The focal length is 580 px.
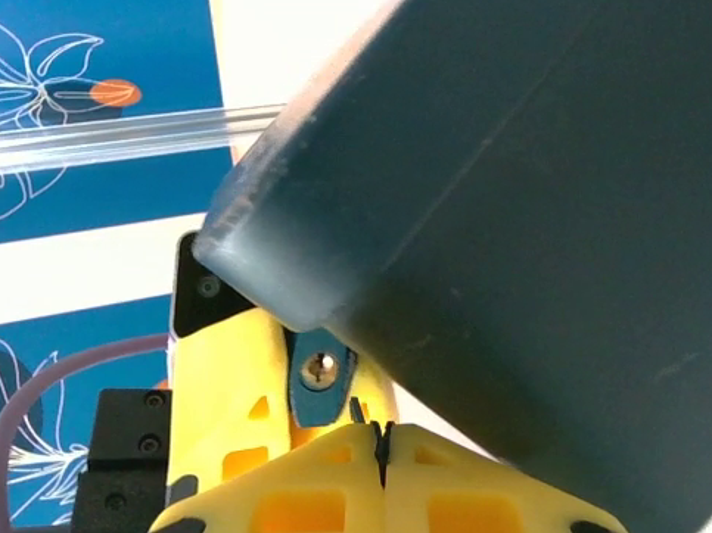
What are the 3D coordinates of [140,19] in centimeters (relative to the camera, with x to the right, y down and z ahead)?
(-23.3, -26.7, 62.5)

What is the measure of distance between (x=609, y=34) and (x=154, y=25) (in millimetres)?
642

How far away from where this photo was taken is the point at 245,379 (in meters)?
0.120

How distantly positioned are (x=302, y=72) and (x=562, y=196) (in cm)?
72.1

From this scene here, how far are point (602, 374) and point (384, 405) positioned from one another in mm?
56

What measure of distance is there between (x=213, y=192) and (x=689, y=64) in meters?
0.771

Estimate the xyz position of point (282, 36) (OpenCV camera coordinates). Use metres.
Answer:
(-0.089, -0.279, 0.694)

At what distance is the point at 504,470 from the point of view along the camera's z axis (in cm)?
7.5

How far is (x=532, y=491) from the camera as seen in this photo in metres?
0.071

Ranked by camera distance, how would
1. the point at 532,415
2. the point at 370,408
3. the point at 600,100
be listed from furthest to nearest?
the point at 370,408 → the point at 600,100 → the point at 532,415

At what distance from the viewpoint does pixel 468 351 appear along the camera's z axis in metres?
0.077

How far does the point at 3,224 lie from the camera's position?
772 mm

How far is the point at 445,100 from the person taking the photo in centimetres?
9.7

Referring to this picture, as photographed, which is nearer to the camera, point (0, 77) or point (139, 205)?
point (0, 77)

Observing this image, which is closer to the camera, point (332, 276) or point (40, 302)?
point (332, 276)

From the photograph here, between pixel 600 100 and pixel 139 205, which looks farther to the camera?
pixel 139 205

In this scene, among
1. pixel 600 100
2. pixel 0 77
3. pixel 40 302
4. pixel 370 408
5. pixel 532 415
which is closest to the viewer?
pixel 532 415

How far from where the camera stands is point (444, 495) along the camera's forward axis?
0.072 m

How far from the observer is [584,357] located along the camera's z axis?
0.077 m

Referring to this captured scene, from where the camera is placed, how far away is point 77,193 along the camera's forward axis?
79.6 centimetres

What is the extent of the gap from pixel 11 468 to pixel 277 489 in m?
0.765

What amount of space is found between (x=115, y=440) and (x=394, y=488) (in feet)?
0.423

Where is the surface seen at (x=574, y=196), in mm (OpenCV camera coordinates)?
(39, -13, 102)
